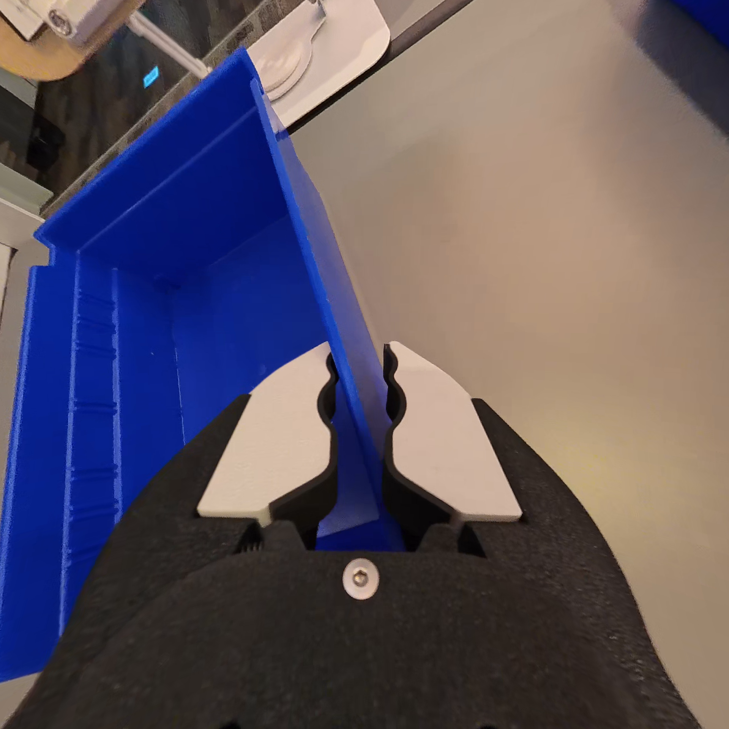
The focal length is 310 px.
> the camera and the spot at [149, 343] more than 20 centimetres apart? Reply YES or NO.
YES
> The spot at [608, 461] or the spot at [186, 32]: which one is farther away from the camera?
the spot at [186, 32]
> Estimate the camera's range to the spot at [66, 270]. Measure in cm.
23.6 centimetres
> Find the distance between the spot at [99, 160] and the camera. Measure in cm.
233.3 centimetres
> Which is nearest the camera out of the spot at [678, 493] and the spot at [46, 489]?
the spot at [678, 493]
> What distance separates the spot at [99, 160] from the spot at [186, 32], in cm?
113.0 centimetres
